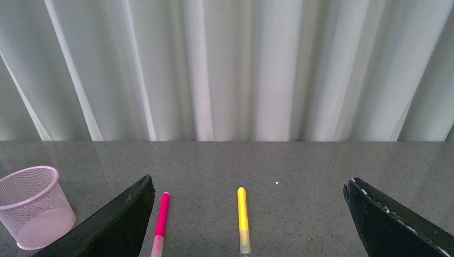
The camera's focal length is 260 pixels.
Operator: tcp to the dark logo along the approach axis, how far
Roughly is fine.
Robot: I'd need a view that shows the dark logo, and this one doesn't.
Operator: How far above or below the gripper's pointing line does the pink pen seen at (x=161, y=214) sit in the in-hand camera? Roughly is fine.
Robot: down: 28 cm
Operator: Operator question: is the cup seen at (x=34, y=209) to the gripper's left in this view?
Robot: yes
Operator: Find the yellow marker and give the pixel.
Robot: (x=243, y=214)
